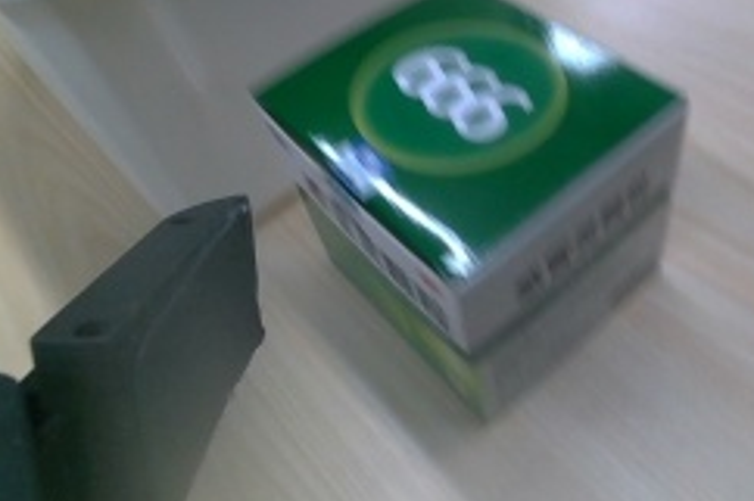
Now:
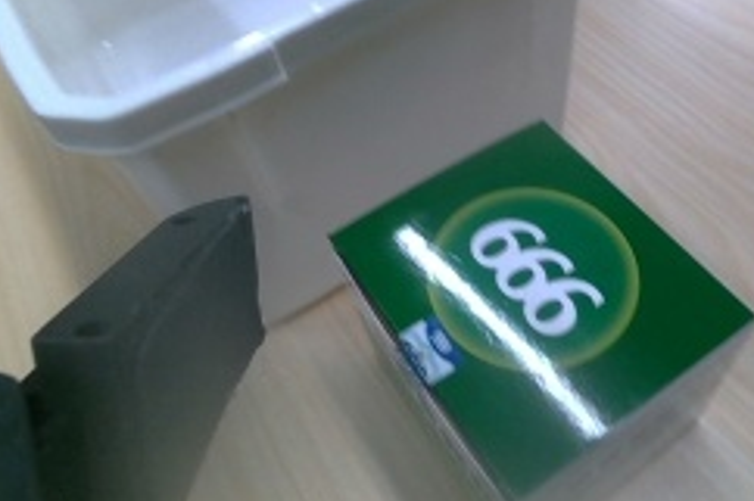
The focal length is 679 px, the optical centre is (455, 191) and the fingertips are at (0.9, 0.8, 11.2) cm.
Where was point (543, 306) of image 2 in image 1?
[473, 116]
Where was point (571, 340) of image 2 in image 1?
[505, 141]
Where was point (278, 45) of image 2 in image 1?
out of view
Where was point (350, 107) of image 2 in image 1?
out of view
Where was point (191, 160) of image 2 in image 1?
[95, 15]
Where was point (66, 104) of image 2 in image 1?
out of view
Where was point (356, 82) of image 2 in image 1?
out of view
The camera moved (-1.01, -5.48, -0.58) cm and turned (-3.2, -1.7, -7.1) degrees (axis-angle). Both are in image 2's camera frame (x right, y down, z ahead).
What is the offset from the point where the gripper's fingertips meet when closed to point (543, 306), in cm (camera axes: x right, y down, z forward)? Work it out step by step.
Match in image 1: (473, 116)
Lens distortion: small
Without the rotation = (473, 116) rotated by (3.2, 1.7, 7.1) degrees = (505, 81)
Shift in y = 81 − 306 = -225 px
Pixels from centre = 81 − 191 = -110 px
Depth = (focal length × move down − pixels from centre × move ahead) ÷ shift = (679 × (-5.48) − (-110) × (-0.58)) ÷ (-225) = (-3720.92 − 63.8) ÷ (-225) = -3784.72 ÷ (-225) = 16.8 cm
Right of the camera = (x − centre x) × depth ÷ focal length = (543 − 455) × 16.8 ÷ 679 = 2.2 cm
Down from the camera = (y − centre y) × depth ÷ focal length = (306 − 191) × 16.8 ÷ 679 = 2.8 cm
Offset = (right, down, depth) − fingertips = (2.2, 2.8, 16.8) − (0.9, 0.8, 11.2) = (1.3, 2.0, 5.6) cm
Between the fingers? no
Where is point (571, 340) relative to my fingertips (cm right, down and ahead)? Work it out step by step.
Match in image 1: (505, 141)
Lens distortion: small
Without the rotation = (505, 141) rotated by (3.2, 1.7, 7.1) degrees = (534, 110)
Shift in y = 110 − 340 = -230 px
Pixels from centre = 110 − 191 = -81 px
Depth = (focal length × move down − pixels from centre × move ahead) ÷ shift = (679 × (-5.48) − (-81) × (-0.58)) ÷ (-230) = (-3720.92 − 46.98) ÷ (-230) = -3767.9 ÷ (-230) = 16.4 cm
Right of the camera = (x − centre x) × depth ÷ focal length = (571 − 455) × 16.4 ÷ 679 = 2.8 cm
Down from the camera = (y − centre y) × depth ÷ focal length = (340 − 191) × 16.4 ÷ 679 = 3.6 cm
Offset = (right, down, depth) − fingertips = (2.8, 3.6, 16.4) − (0.9, 0.8, 11.2) = (1.9, 2.8, 5.2) cm
Between the fingers? no
